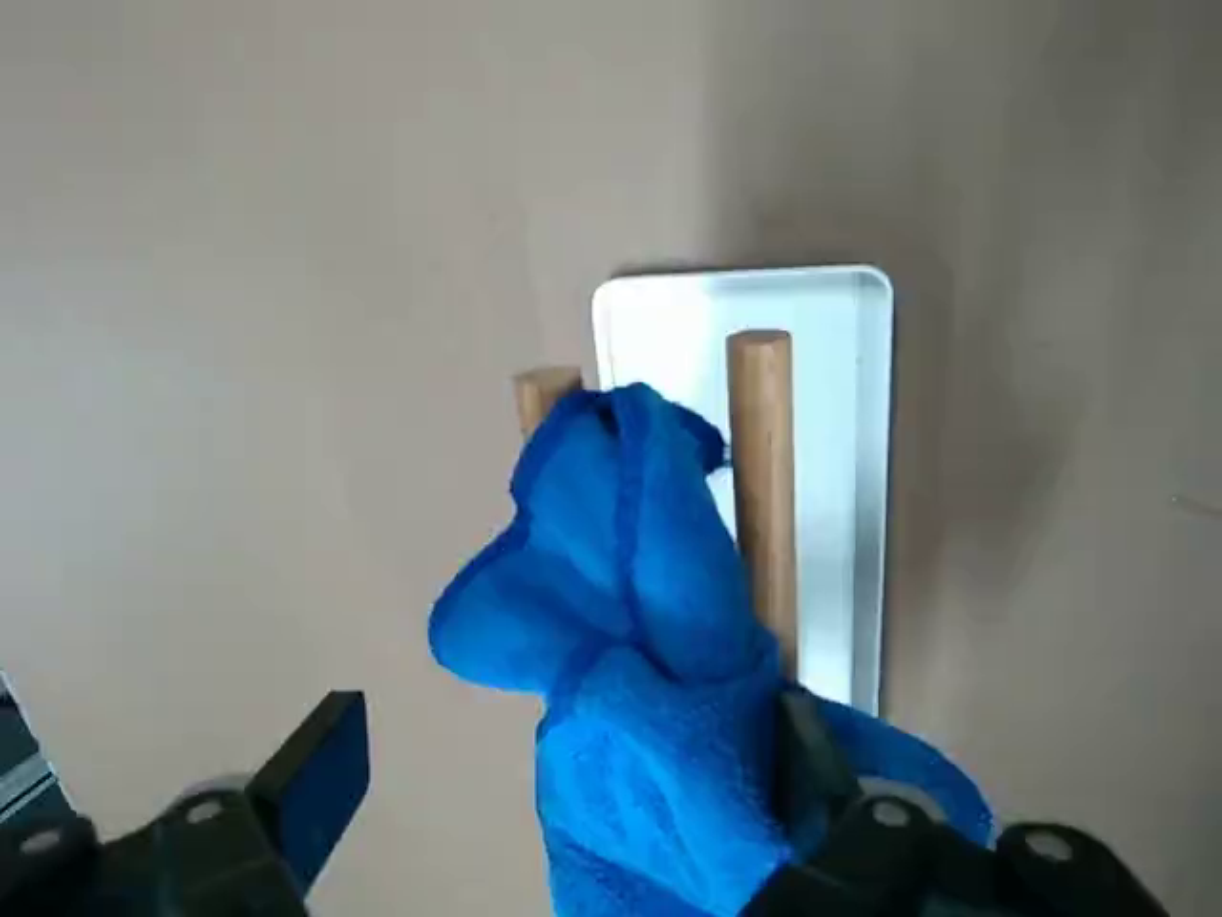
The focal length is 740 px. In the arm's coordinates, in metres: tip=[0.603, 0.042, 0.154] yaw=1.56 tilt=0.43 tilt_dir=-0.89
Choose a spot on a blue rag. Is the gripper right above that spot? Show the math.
Blue rag: pixel (604, 606)
Going straight down, the gripper lands at: (575, 709)
Error right in the picture ≈ 0.009 m
Error up in the picture ≈ 0.030 m
Picture right, in the arm's axes = (cos(yaw), sin(yaw)) = (cos(1.56), sin(1.56)) = (0.011, 1.000)
Picture up, in the arm's axes = (-sin(yaw), cos(yaw)) = (-1.000, 0.011)
Move = error right · picture right + error up · picture up = 0.009 · (0.011, 1.000) + 0.030 · (-1.000, 0.011) = (-0.030, 0.009) m
Goal = tip + move = (0.603, 0.042) + (-0.030, 0.009) = (0.573, 0.051) m
Distance to move = √((-0.030)² + 0.009²) = 0.031 m
Lined up (within 0.02 m)? 0.031 ≥ 0.02, so no
